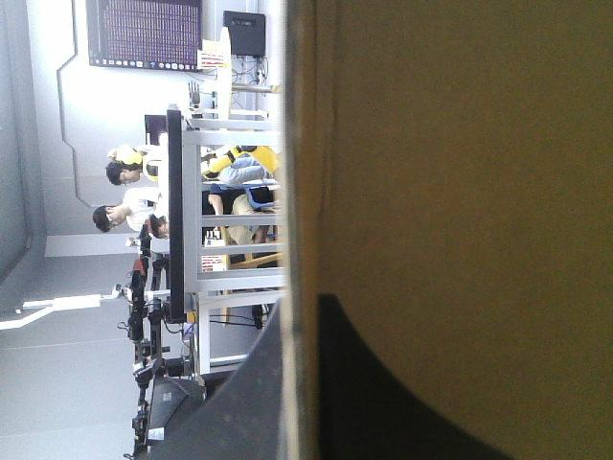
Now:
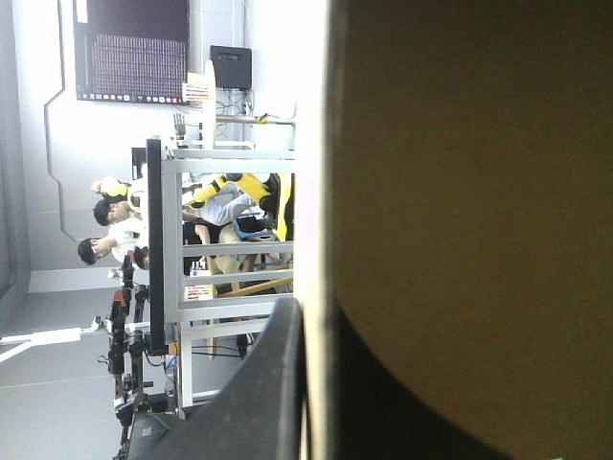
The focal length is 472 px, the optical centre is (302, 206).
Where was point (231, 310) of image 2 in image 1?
[247, 281]
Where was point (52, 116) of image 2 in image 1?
[65, 81]
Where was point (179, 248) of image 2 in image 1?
[198, 220]
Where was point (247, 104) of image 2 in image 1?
[261, 72]
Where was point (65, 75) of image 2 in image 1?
[77, 40]
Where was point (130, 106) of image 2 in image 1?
[143, 73]
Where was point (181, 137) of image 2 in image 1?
[195, 106]
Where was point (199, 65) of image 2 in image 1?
[214, 32]
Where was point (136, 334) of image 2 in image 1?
[155, 303]
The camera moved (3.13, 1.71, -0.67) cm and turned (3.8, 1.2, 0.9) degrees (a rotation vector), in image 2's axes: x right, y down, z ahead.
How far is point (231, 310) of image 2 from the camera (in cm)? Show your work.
Same point in image 1: (247, 281)
Lens distortion: small
Without the rotation = (247, 281) rotated by (-3.8, -1.2, -0.9) degrees = (238, 315)
Parallax in x = 238 − 231 = 7 px, too small to triangulate
Depth by eye ≈ 195.1 cm
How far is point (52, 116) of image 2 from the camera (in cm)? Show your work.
Same point in image 1: (65, 81)
Lens distortion: small
Without the rotation = (65, 81) rotated by (-3.8, -1.2, -0.9) degrees = (54, 117)
Parallax in x = 54 − 52 = 2 px, too small to triangulate
Depth by eye ≈ 537.9 cm
